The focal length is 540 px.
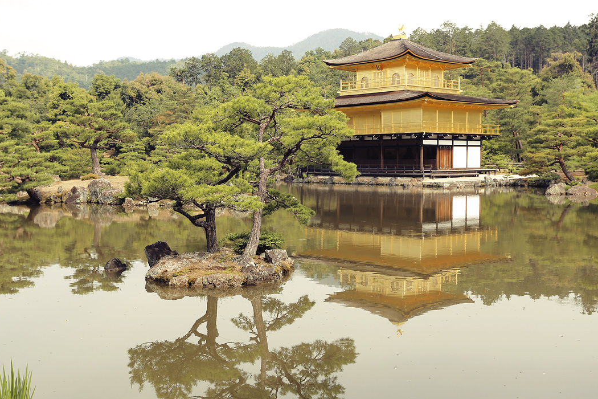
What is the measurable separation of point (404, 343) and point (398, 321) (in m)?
1.16

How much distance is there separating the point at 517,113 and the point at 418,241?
3319 centimetres

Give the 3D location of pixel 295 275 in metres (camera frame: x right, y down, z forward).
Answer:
(-0.09, 1.93, 13.57)

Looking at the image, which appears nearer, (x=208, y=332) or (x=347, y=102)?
(x=208, y=332)

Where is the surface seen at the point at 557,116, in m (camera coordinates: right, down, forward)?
(21.23, -6.78, 44.67)

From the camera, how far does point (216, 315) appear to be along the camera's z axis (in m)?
10.4

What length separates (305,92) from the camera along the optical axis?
46.7 ft

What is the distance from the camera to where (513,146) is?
49437mm

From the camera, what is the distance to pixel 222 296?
1168 cm

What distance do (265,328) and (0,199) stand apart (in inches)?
1160

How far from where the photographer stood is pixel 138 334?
9266 mm

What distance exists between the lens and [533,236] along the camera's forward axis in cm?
1882

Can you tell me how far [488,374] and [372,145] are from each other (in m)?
38.5

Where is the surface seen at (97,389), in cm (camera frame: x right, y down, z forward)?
(-271, 254, 712)

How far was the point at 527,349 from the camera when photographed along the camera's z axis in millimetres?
8324

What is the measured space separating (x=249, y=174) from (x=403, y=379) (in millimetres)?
9450

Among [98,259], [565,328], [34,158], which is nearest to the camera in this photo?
[565,328]

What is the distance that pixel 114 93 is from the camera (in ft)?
152

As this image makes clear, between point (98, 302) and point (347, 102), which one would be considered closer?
point (98, 302)

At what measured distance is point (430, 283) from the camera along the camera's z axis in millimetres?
12490

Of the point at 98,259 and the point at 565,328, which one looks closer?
the point at 565,328

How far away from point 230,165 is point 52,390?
345 inches

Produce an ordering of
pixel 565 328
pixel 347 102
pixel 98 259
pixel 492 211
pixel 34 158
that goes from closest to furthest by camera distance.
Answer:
pixel 565 328
pixel 98 259
pixel 492 211
pixel 34 158
pixel 347 102
